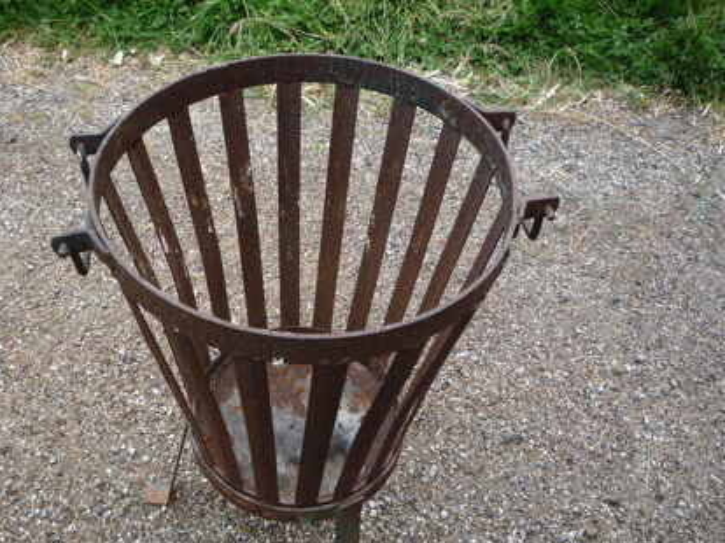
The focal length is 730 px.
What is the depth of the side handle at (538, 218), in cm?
81.7
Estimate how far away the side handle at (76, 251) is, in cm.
76.3
